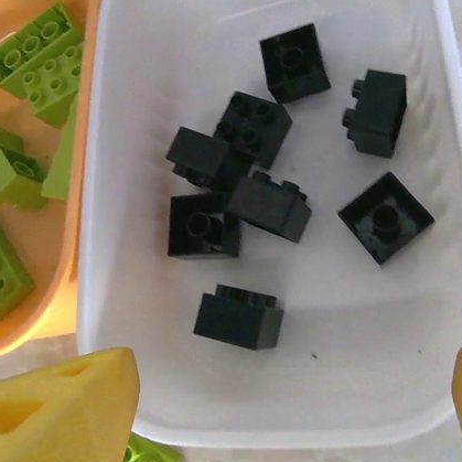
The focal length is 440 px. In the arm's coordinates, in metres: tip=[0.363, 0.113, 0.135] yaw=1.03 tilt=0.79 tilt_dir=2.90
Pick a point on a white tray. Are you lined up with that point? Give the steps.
White tray: at (357, 372)
Where the gripper would land if lowered vertically: (366, 351)
Offset right in the picture ≈ -0.005 m
Offset up in the picture ≈ -0.009 m
Picture right, in the arm's axes = (cos(yaw), sin(yaw)) = (cos(1.03), sin(1.03)) = (0.515, 0.857)
Picture up, in the arm's axes = (-sin(yaw), cos(yaw)) = (-0.857, 0.515)
Move = offset right × picture right + offset up × picture up = -0.005 × (0.515, 0.857) + (-0.009) × (-0.857, 0.515) = (0.005, -0.009) m
Target = tip + move = (0.363, 0.113) + (0.005, -0.009) = (0.368, 0.104) m
Length of the move = √(0.005² + (-0.009)²) = 0.010 m
Lined up (within 0.02 m)? 0.010 < 0.02, so yes
